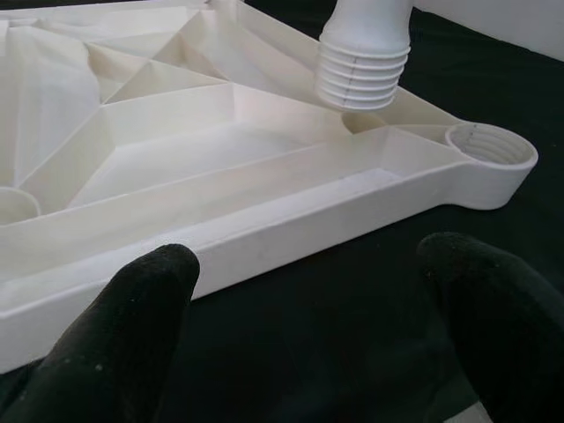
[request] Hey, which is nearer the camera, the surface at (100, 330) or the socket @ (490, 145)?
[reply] surface at (100, 330)
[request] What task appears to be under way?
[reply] A white threaded leg appears to be being fitted to the panel.
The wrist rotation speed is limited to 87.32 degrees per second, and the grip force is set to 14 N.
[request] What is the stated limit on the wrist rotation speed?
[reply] The wrist rotation speed is limited to 87.32 degrees per second.
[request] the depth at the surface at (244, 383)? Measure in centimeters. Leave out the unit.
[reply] 14.9
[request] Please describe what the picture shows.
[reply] Two dark gripper fingers are in the foreground, before a white plastic panel with raised ribs and round corner sockets, with a white threaded piece held above it and a dark cloth beneath.
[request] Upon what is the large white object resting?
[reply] On a dark cloth.
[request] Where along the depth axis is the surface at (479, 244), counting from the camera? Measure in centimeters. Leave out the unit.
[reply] 8.5
